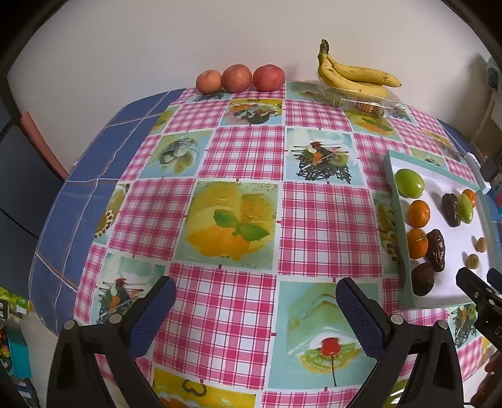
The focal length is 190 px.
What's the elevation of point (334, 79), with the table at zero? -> 7.3 centimeters
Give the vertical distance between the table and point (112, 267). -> 0.0 centimeters
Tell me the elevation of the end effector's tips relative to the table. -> 6.8 centimeters
